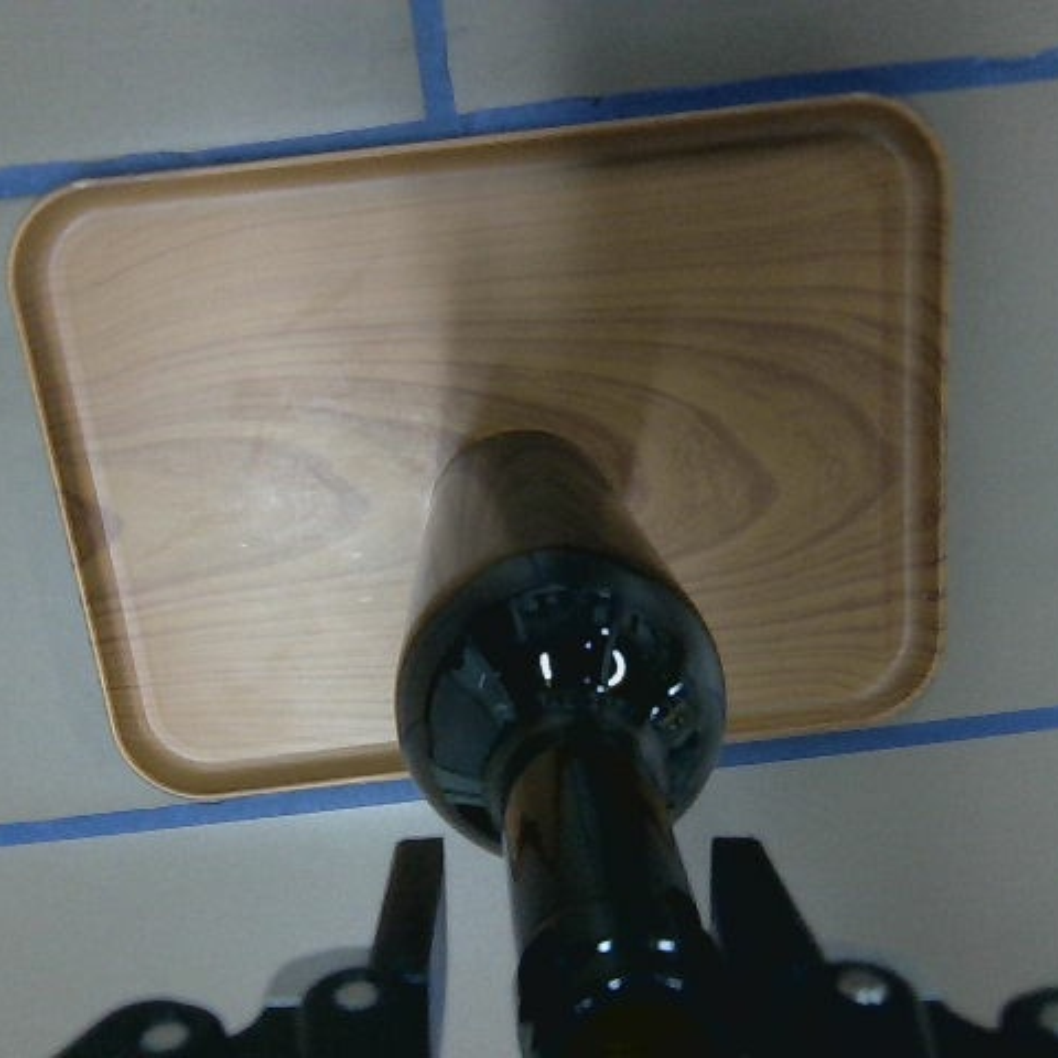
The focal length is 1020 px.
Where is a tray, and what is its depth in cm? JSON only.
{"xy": [702, 296], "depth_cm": 34.9}
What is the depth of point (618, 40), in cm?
32.7
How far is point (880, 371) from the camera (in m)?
0.359
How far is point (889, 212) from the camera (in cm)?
34.4
